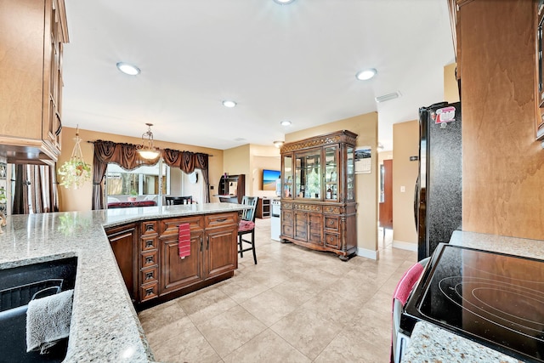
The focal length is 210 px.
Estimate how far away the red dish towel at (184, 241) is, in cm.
225.0
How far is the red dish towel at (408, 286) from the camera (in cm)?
79.2
